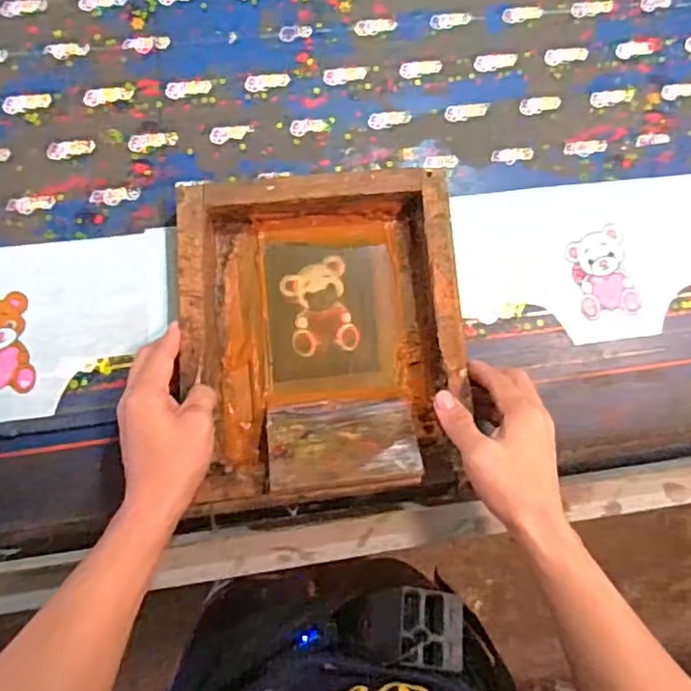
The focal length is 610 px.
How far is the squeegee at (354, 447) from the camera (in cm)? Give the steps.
Edges: (268, 452), (417, 438)
True span: about 12.4 cm
Apparent span = sqrt((417 - 268)^2 + (452 - 438)^2) = 150 px
Depth = focal length * true span / apparent span = 610 * 12.4 / 150 = 50.4 cm
